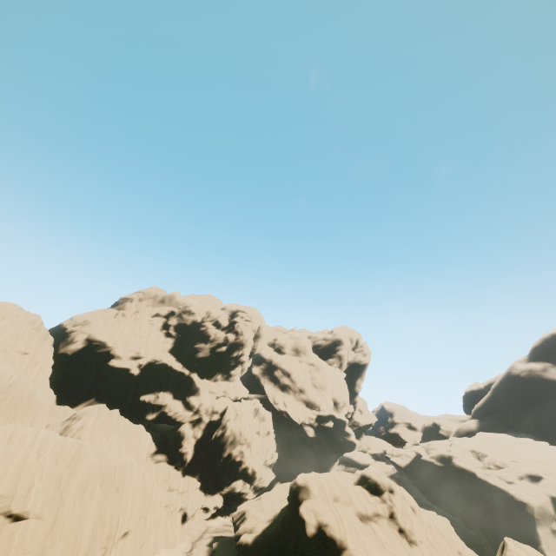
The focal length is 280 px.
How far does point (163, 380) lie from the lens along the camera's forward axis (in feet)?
171

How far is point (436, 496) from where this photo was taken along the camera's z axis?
181 ft

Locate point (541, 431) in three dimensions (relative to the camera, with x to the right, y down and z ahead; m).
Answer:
(61.47, 35.75, 64.81)

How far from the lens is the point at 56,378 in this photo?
152 ft

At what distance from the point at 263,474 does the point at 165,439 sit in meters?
20.5

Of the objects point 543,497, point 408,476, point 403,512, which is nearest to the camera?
point 403,512

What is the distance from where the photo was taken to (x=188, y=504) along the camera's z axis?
4031 centimetres

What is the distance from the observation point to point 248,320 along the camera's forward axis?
64.1 meters

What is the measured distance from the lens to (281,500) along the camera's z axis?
34406mm

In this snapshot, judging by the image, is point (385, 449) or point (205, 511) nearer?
point (205, 511)

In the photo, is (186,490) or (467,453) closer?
(186,490)

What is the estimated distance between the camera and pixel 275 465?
58094 millimetres

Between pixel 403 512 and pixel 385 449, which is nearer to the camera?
pixel 403 512

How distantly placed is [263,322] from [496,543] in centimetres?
5438

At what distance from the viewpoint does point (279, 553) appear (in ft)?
88.4

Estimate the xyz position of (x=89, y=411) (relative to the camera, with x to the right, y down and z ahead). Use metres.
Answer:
(-25.01, 17.73, 36.97)

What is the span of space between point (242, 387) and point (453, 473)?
4250 cm

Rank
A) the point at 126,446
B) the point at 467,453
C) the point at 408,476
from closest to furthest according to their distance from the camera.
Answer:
the point at 126,446
the point at 467,453
the point at 408,476

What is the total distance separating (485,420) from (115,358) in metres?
93.6

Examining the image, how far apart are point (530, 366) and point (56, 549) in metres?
101

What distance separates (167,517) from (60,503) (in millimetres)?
20435

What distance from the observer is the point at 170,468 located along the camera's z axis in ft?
139

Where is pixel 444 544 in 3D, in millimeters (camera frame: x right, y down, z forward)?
(17121, 27402, 28609)
